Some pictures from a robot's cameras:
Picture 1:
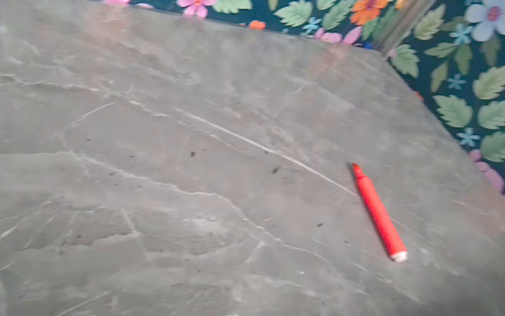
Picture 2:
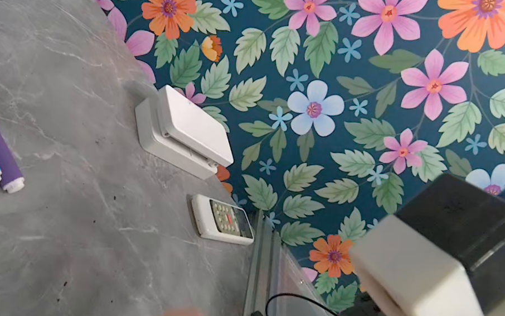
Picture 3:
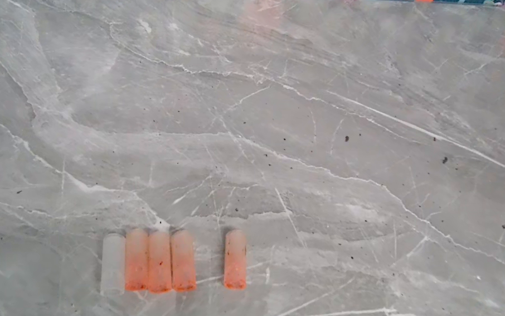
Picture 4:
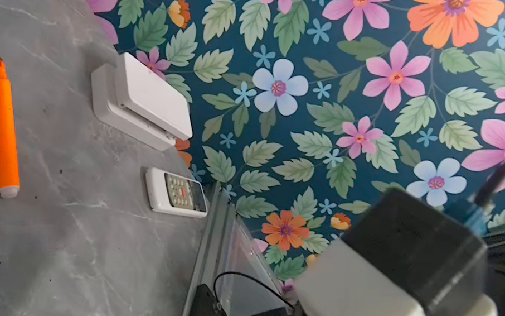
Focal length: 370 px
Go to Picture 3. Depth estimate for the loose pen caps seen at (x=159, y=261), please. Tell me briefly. 249mm.
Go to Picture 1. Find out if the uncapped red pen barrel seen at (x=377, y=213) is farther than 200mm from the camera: Yes.
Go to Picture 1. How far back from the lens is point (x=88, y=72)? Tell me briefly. Roughly 368mm.
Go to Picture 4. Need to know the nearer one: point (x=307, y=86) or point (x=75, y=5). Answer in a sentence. That's point (x=75, y=5).
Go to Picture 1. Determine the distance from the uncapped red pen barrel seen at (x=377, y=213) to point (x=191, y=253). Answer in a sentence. My estimate is 237mm.
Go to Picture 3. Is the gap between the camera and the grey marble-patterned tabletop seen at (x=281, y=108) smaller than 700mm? Yes.
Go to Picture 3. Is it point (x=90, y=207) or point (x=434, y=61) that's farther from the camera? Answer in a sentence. Point (x=434, y=61) sits farther back.
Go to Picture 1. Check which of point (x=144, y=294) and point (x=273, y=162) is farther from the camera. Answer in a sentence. I think point (x=273, y=162).
